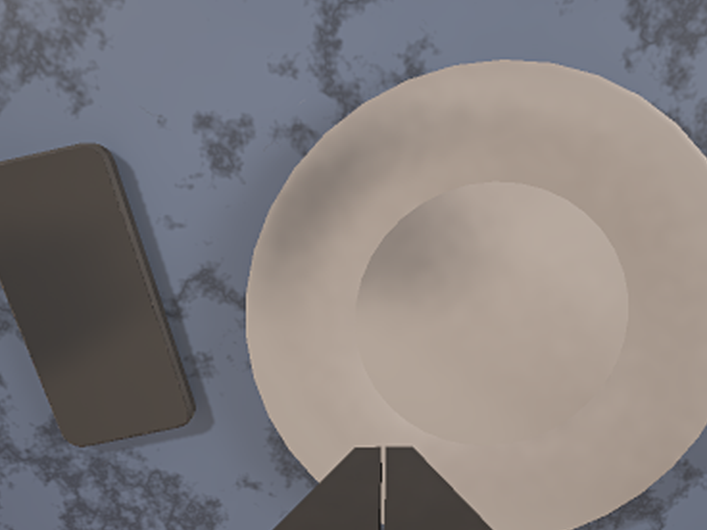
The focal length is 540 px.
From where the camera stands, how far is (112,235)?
0.861 ft

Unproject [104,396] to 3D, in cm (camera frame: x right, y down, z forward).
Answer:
(-12.4, 6.7, 27.7)

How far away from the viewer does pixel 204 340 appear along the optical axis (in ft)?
0.91

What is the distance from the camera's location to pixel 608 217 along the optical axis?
0.820ft

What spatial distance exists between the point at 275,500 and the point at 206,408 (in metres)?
0.06

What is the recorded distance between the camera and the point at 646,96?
0.24 meters

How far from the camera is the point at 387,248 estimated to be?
0.854 feet

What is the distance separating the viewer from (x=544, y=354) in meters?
0.27

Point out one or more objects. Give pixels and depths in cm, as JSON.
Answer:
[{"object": "plate", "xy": [502, 292], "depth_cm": 26.1}, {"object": "phone", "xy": [81, 292], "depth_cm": 26.8}]

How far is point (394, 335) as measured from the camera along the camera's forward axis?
0.879 ft

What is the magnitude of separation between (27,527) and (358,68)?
301mm

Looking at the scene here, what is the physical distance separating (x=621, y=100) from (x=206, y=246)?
0.20 metres

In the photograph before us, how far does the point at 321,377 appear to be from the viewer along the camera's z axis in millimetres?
267

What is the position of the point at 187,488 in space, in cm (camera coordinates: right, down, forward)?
(-9.0, 12.2, 29.4)

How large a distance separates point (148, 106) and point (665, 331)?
267mm
